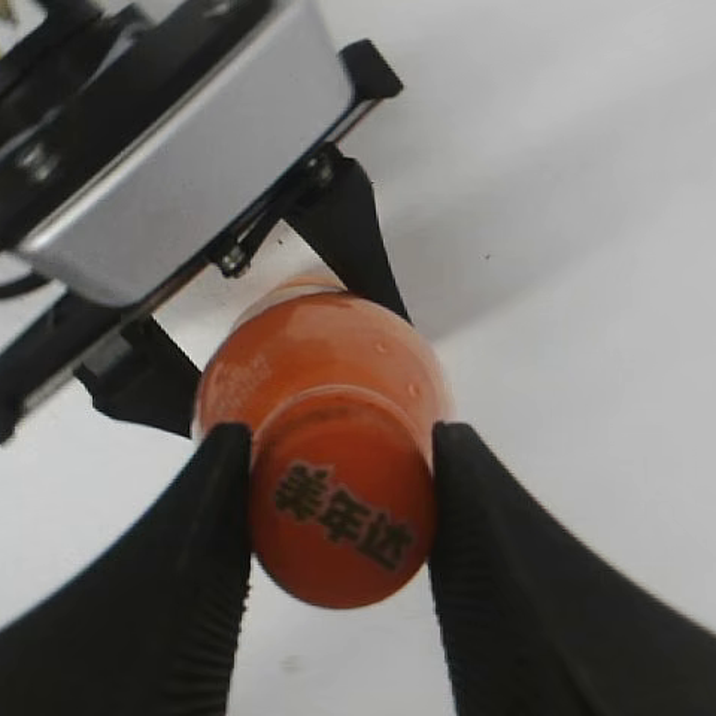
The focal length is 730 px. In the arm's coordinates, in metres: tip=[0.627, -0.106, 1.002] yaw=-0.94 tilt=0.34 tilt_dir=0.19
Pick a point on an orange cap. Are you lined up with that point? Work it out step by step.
Orange cap: at (340, 516)
Going straight down, the gripper lands at: (344, 484)
Offset right in the image ≈ -0.003 m
Offset up in the image ≈ 0.000 m
Image right, in the arm's axes = (cos(yaw), sin(yaw)) = (cos(-0.94), sin(-0.94)) = (0.590, -0.808)
Image up, in the arm's axes = (-sin(yaw), cos(yaw)) = (0.808, 0.590)
Move = offset right * image right + offset up * image up = -0.003 * (0.590, -0.808) + 0.000 * (0.808, 0.590) = (-0.002, 0.002) m
Target = tip + move = (0.627, -0.106) + (-0.002, 0.002) = (0.625, -0.104) m
Length of the move = sqrt((-0.002)^2 + 0.002^2) = 0.003 m
Lined up (within 0.02 m)? 0.003 < 0.02, so yes
